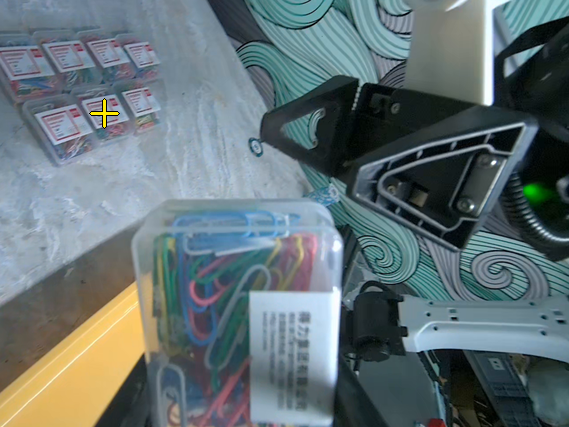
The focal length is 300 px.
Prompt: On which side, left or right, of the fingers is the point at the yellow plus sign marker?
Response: Left

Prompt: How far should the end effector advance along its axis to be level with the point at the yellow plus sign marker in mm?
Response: 307 mm

